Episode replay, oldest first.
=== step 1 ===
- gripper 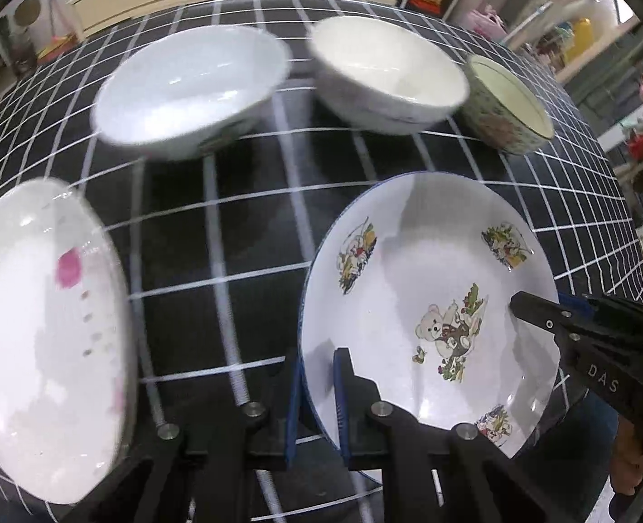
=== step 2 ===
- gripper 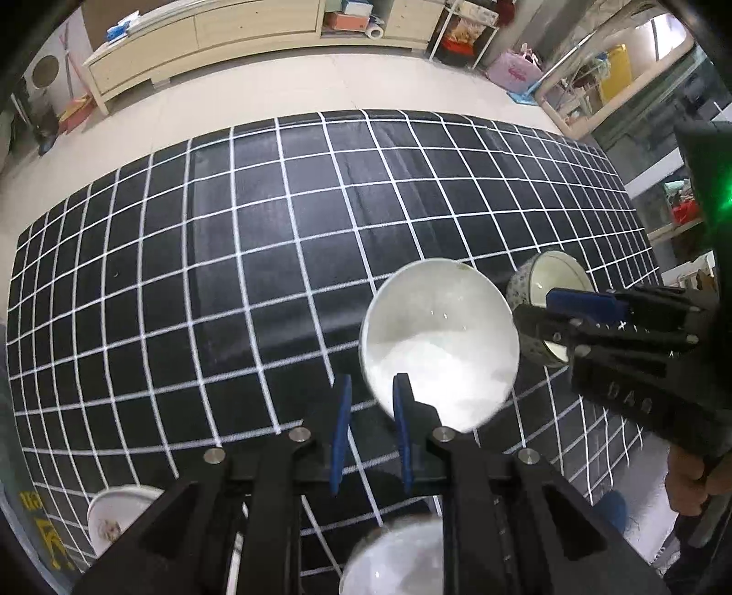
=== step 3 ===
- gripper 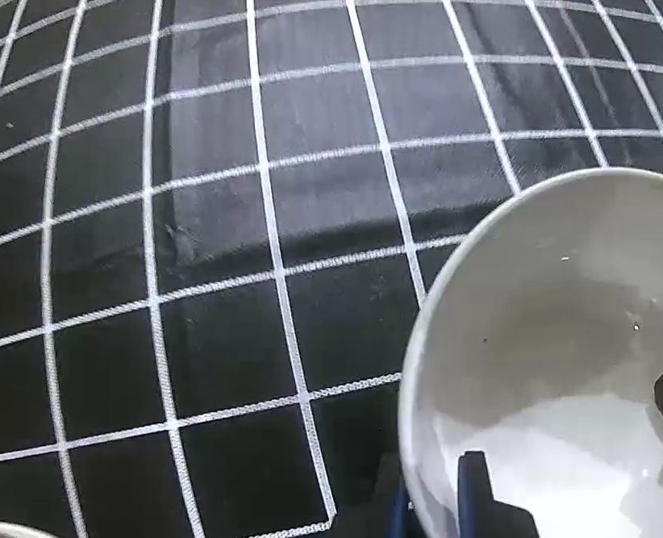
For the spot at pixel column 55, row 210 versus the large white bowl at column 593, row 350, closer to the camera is the large white bowl at column 593, row 350.
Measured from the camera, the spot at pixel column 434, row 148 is 20.4 centimeters away.
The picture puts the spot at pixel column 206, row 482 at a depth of 16.3 centimeters.
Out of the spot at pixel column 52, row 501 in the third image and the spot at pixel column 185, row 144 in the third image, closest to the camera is the spot at pixel column 52, row 501 in the third image.
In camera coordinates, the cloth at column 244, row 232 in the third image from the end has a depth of 14.8 centimeters.
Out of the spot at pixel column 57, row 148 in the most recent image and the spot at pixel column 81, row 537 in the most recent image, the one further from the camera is the spot at pixel column 57, row 148 in the most recent image.
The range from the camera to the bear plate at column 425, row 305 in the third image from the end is 14.5 centimeters.
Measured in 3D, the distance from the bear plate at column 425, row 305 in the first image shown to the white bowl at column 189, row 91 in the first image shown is 20.0 centimeters.
